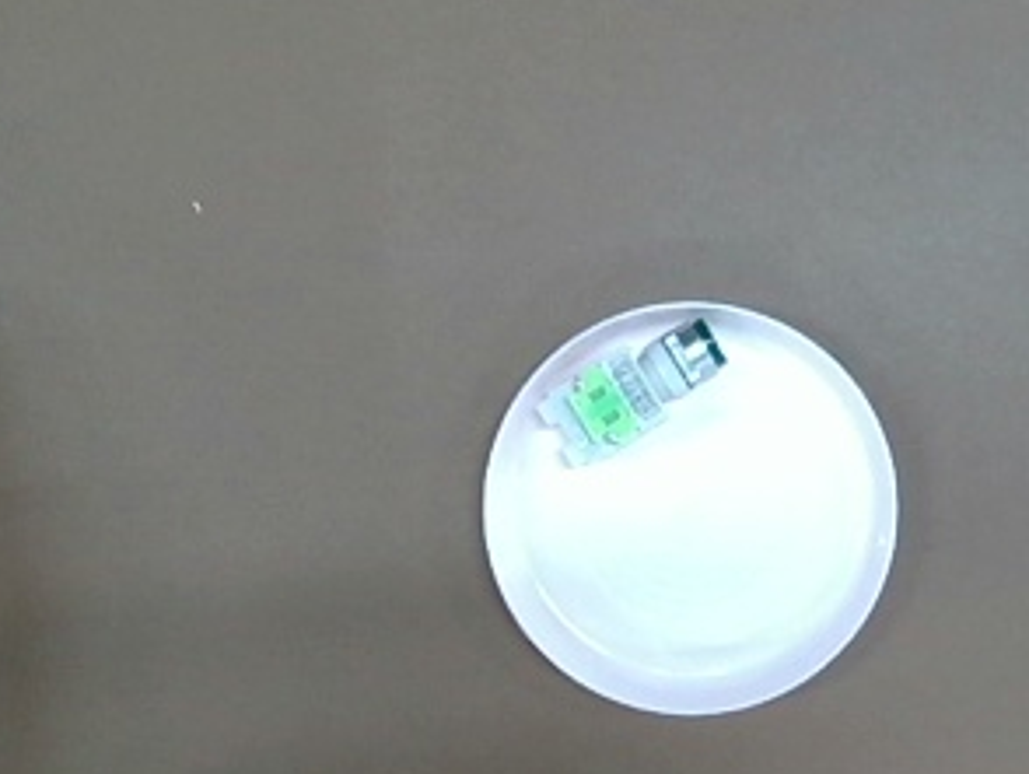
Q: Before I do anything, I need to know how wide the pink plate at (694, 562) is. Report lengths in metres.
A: roughly 0.186 m
